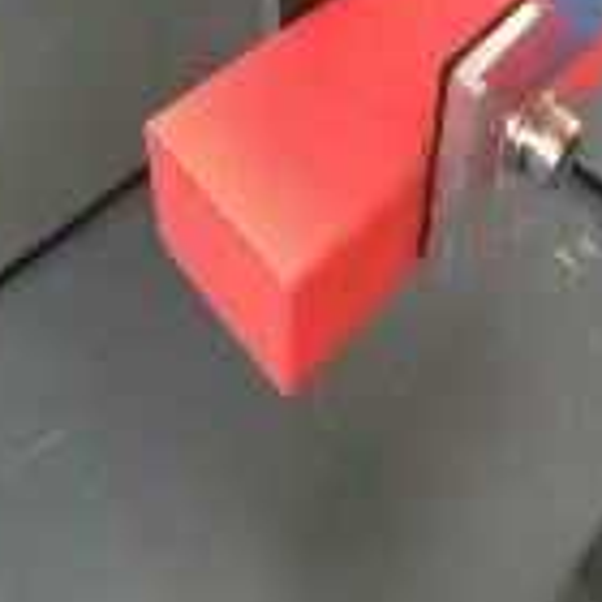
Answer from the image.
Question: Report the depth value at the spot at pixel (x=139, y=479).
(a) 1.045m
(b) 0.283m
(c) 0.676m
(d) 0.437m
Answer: b

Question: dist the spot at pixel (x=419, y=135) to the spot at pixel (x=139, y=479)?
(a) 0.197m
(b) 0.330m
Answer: a

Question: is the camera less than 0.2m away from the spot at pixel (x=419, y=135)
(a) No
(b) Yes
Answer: b

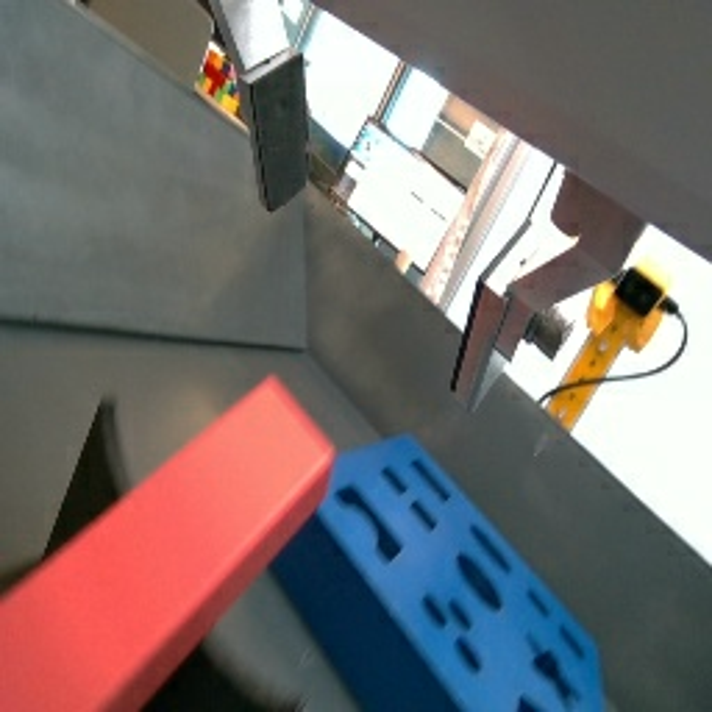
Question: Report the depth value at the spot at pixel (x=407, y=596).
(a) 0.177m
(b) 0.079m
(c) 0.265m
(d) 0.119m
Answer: c

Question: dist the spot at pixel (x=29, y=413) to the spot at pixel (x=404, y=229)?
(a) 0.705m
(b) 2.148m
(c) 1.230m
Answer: b

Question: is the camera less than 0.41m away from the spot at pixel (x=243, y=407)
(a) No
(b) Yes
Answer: b

